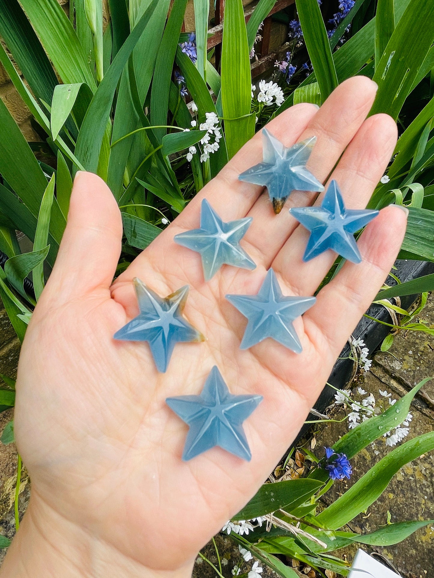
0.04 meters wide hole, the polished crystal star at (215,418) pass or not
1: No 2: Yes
2

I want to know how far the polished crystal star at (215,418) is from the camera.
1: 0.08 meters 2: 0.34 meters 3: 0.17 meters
3

